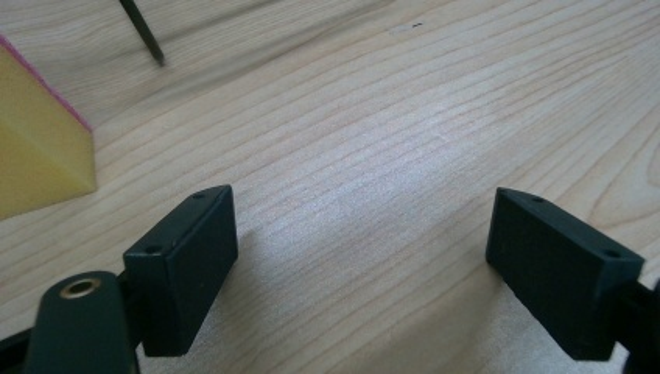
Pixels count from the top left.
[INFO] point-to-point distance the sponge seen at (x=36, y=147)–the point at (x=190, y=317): 0.067 meters
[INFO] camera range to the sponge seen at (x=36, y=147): 0.090 meters
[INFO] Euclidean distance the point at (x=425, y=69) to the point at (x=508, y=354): 0.108 meters
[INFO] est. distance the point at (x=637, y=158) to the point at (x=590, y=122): 0.020 meters
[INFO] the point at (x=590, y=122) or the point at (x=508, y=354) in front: the point at (x=508, y=354)
